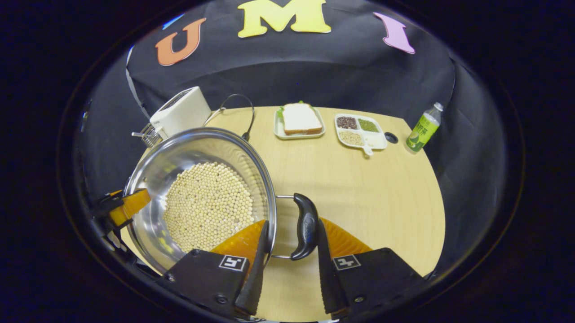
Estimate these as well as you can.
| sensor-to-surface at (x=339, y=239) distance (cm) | 9.7 |
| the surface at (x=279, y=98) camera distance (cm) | 57.7 |
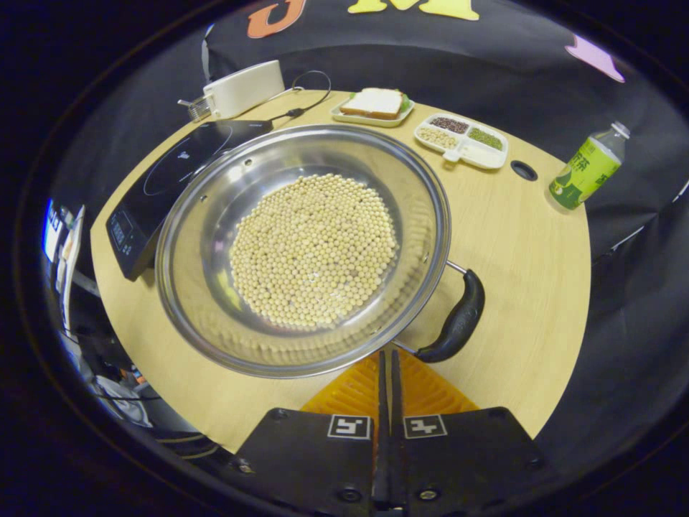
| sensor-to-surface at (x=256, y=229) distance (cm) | 22.7 |
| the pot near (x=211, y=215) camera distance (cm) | 21.8 |
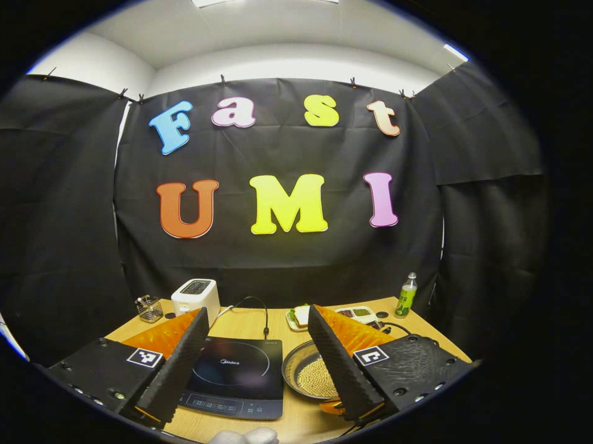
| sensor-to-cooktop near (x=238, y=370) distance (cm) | 31.8 |
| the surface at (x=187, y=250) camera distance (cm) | 76.8 |
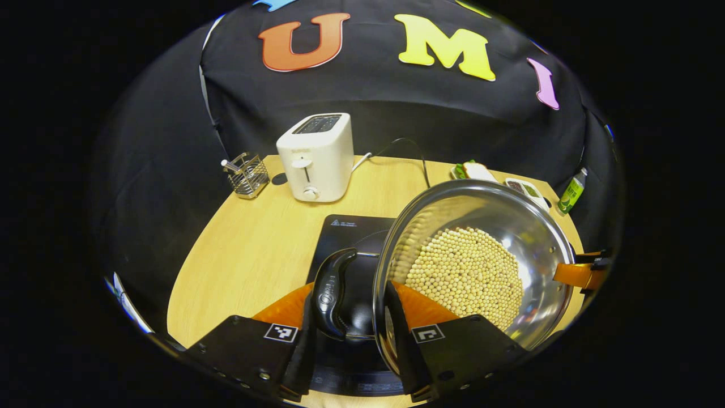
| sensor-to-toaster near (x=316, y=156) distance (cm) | 28.5 |
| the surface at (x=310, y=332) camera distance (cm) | 7.2 |
